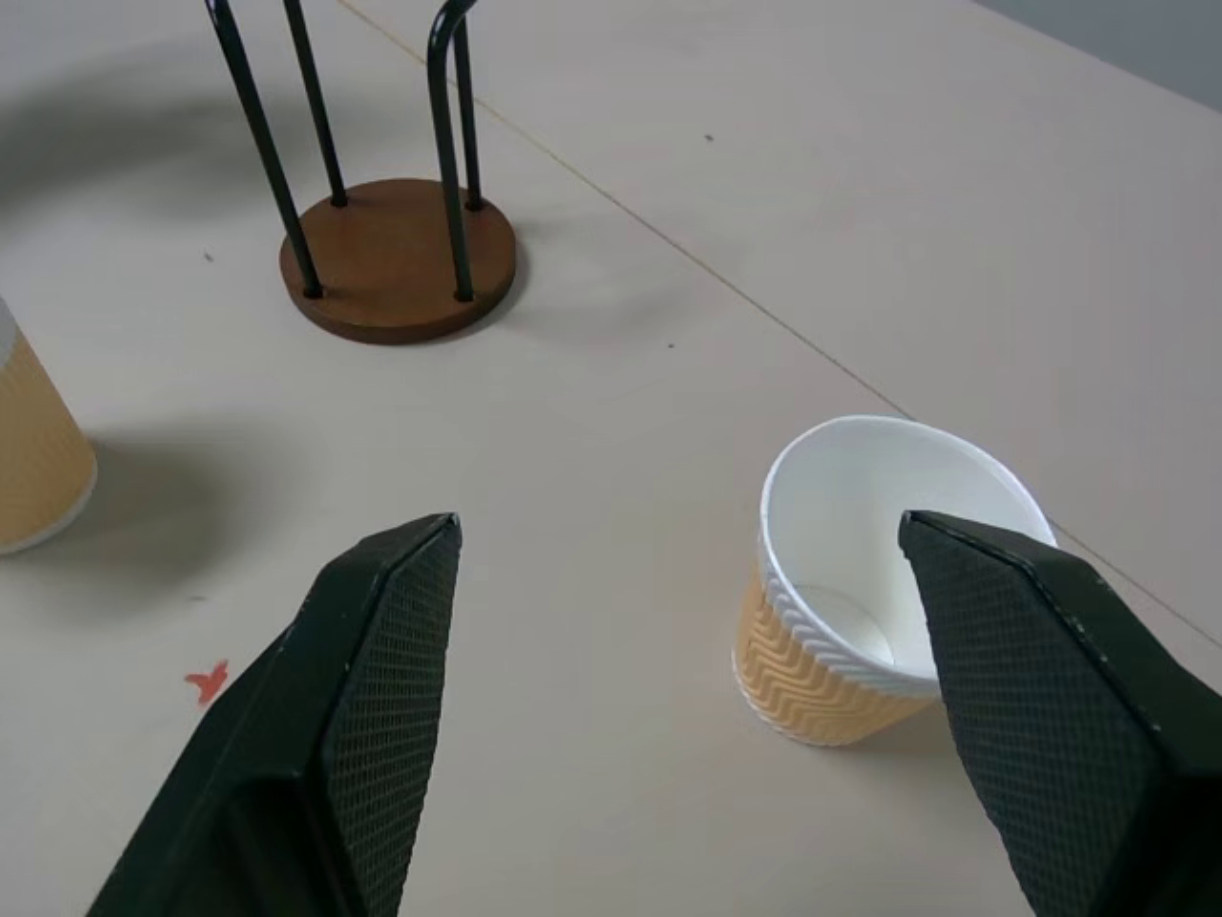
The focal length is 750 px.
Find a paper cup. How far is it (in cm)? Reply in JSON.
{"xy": [833, 658], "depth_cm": 17.8}
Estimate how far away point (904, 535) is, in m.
0.106
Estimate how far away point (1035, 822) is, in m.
0.072
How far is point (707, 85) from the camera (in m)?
0.461
